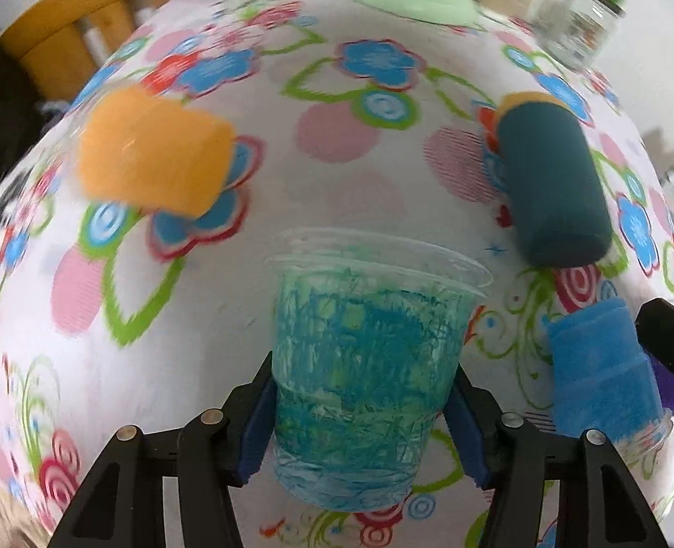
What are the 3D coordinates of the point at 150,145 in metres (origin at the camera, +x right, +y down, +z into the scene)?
(-0.087, -0.059, 0.113)

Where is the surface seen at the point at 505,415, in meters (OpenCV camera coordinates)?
(0.046, 0.040, 0.069)

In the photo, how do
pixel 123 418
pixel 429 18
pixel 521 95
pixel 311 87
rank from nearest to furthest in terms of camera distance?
pixel 123 418, pixel 521 95, pixel 311 87, pixel 429 18

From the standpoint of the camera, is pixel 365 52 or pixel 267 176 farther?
pixel 365 52

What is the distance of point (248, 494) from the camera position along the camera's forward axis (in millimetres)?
119

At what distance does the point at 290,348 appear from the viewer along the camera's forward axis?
8.4 centimetres

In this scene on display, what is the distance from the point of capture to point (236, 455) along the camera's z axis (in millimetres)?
63

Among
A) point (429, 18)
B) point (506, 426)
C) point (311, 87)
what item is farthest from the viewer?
point (429, 18)

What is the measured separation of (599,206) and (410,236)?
114 mm

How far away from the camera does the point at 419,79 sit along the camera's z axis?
20.7 centimetres

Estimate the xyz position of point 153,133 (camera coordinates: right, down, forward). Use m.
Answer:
(-0.087, -0.065, 0.113)

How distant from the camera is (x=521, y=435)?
2.39 inches

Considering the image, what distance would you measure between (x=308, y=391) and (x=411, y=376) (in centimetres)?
2.9

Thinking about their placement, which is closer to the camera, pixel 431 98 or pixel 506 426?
pixel 506 426

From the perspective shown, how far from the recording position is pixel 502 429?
6.5cm

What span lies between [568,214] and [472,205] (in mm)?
62

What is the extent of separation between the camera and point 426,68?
21.4 cm

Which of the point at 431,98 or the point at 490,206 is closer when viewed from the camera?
the point at 490,206

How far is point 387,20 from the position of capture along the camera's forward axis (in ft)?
0.789

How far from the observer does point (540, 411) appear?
136mm

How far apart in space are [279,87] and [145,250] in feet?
0.486

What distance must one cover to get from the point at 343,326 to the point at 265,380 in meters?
0.035

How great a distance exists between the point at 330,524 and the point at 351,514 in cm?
1.3
